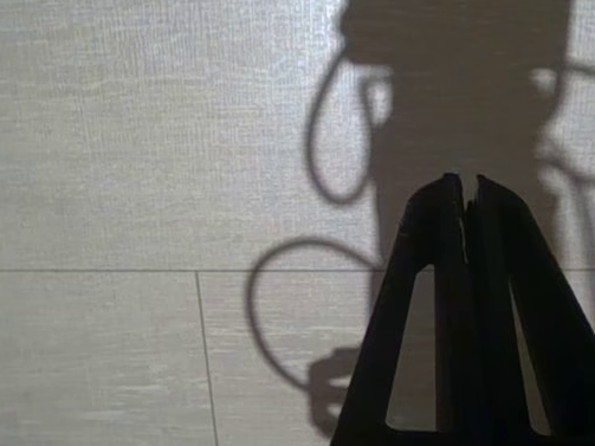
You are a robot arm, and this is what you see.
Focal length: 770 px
How much distance separates the camera from the point at (214, 110)? Give it in mm. Its depth is about 494 mm.
Based on this photo, what's the distance between the point at (214, 110) and the point at (262, 144)? Give it in mm. About 36 mm apart.
Distance from camera: which is greater, the point at (590, 69) or the point at (278, 278)? The point at (278, 278), it's more distant.
Let me know the depth of the point at (521, 104). Give it in mm. About 463 mm from the camera.
What is the depth value of the point at (262, 144)? Give it in mm. Close to 497 mm.
Say how far the point at (361, 62) is from the point at (354, 156). Give it in mm. I'd say 60 mm.
